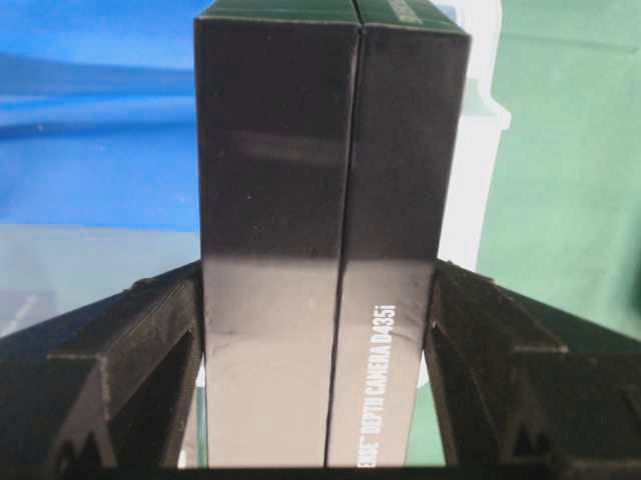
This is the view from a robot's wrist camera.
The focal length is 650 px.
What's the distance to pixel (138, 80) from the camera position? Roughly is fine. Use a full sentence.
The camera is separated from pixel (138, 80) by 38 centimetres.
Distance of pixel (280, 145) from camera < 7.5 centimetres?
No.
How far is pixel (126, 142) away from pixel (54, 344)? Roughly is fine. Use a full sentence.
The Euclidean distance from pixel (126, 142) to pixel (54, 344) measures 32 centimetres.
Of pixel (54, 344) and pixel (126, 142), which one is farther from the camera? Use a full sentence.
Checking pixel (126, 142) against pixel (54, 344), the farther from the camera turns out to be pixel (126, 142).
